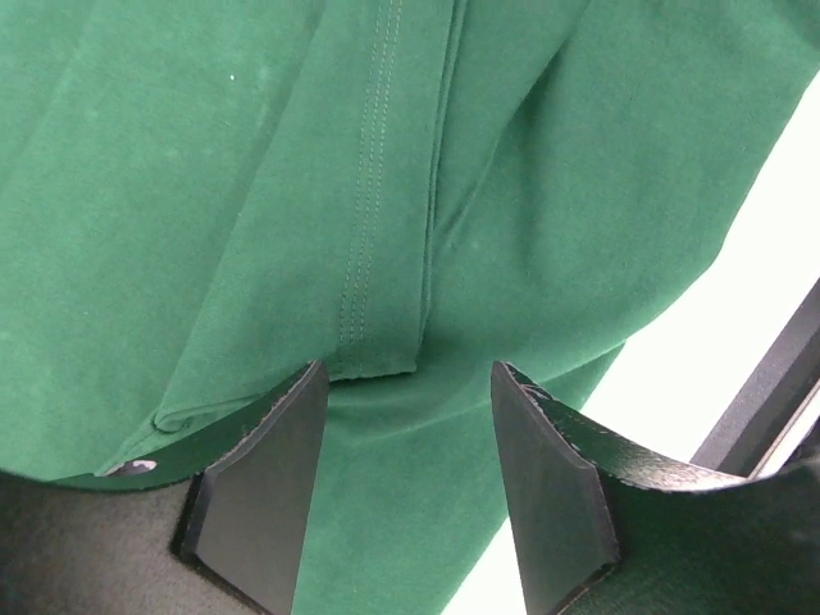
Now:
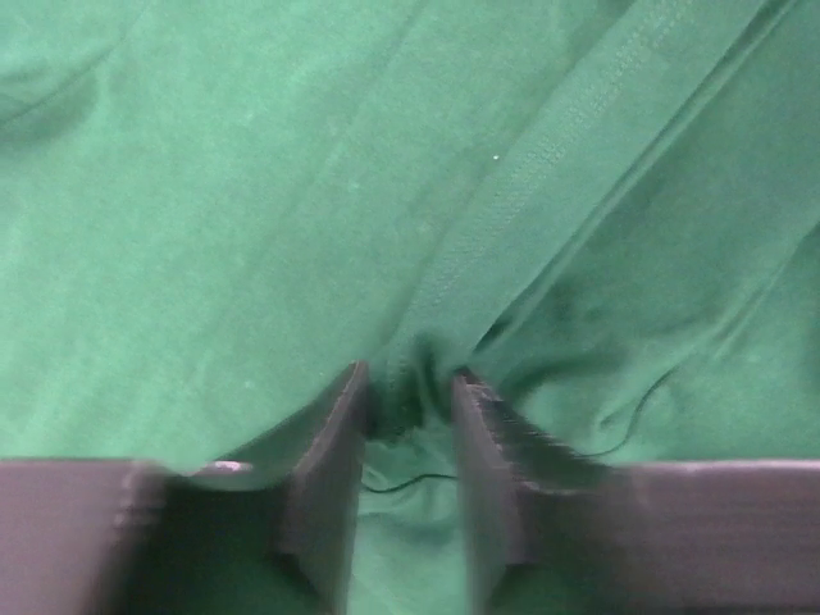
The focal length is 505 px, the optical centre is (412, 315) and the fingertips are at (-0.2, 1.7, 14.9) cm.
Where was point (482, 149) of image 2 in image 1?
[217, 69]
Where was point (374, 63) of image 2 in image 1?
out of view
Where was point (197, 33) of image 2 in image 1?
out of view
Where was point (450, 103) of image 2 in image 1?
[181, 24]
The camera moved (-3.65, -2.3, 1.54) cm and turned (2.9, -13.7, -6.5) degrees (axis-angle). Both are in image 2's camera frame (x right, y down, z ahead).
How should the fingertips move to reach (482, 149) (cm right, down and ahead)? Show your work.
In image 1: (217, 69)
Lens distortion: small
Corrected for the turn = (217, 69) rotated by (-2.9, 13.7, 6.5) degrees = (374, 100)
Disparity in x = 374 - 482 = -108 px
Pixels from centre = 374 - 412 = -38 px
Depth = (focal length · move right - pixels from centre · move ahead) / disparity = (505 · (-3.65) - (-38) · 1.54) / (-108) = (-1843.25 - (-58.52)) / (-108) = -1784.73 / (-108) = 16.5 cm
Right of the camera = (x - centre x) · depth / focal length = (482 - 412) · 16.5 / 505 = 2.3 cm
Down from the camera = (y - centre y) · depth / focal length = (149 - 315) · 16.5 / 505 = -5.4 cm
From the fingertips = (right, down, depth) - fingertips = (2.3, -5.4, 16.5) - (-0.2, 1.7, 14.9) = (2.5, -7.1, 1.6) cm
Between the fingers? no
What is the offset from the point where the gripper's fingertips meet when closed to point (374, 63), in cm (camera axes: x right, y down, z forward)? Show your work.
In image 1: out of view, so can't triangulate
Estimated depth ≈ 17.2 cm
Right of the camera = (x - centre x) · depth / focal length = (374 - 412) · 17.2 / 505 = -1.3 cm
Down from the camera = (y - centre y) · depth / focal length = (63 - 315) · 17.2 / 505 = -8.6 cm
From the fingertips = (right, down, depth) - fingertips = (-1.3, -8.6, 17.2) - (-0.2, 1.7, 14.9) = (-1.1, -10.3, 2.3) cm
Between the fingers? no
